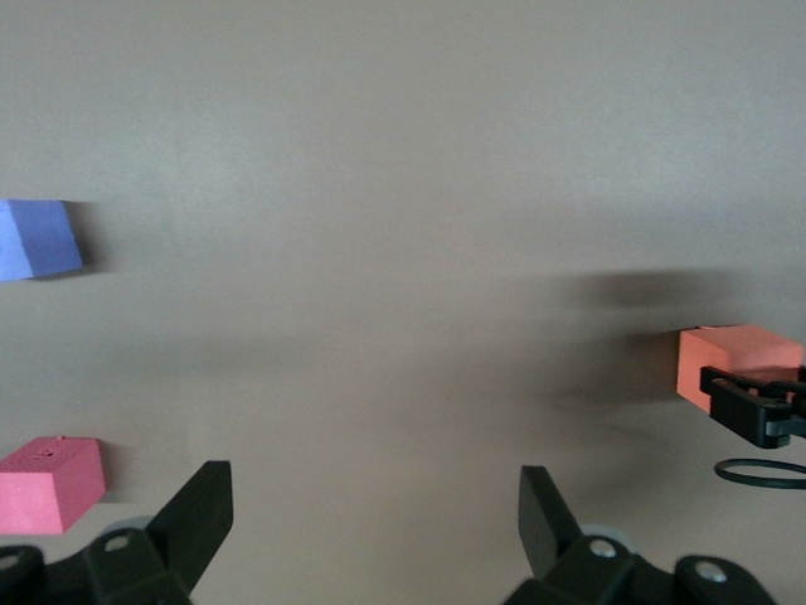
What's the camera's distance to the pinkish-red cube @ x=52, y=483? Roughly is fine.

Approximately 41 centimeters.

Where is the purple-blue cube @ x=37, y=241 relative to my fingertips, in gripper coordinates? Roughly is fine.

28 centimeters left / 10 centimeters up / 22 centimeters forward.

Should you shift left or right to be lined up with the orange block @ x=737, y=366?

Right.

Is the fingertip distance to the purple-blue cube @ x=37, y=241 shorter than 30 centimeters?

Nope.

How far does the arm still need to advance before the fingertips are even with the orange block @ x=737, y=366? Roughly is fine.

Approximately 21 centimeters.

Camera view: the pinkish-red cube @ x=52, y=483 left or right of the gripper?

Left.

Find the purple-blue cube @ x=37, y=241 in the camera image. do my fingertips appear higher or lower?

Lower.

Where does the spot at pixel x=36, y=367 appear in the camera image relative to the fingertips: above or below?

Above.

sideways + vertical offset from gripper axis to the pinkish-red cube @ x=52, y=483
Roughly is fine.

29 centimeters left / 11 centimeters down.

